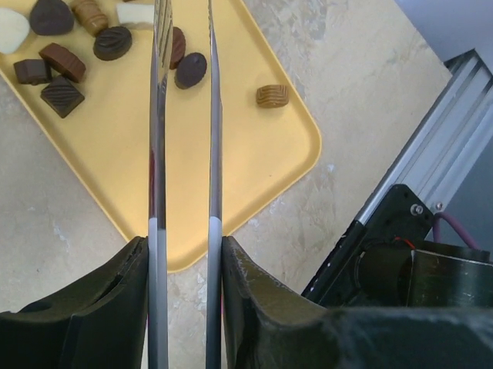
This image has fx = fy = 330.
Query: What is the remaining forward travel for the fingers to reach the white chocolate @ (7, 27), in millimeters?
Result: That'd be 182 millimeters.
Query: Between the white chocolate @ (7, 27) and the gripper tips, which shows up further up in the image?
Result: The white chocolate @ (7, 27) is further up in the image.
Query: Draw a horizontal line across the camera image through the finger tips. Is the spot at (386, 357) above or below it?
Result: In the camera image, the spot at (386, 357) is below the finger tips.
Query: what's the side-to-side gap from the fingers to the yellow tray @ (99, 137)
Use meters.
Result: Roughly 0.084 meters to the left for the yellow tray @ (99, 137).
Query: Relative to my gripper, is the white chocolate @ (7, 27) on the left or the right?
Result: Pretty sure it's left.
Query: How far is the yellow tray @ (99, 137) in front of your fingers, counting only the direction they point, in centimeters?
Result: 14.9 centimeters more.
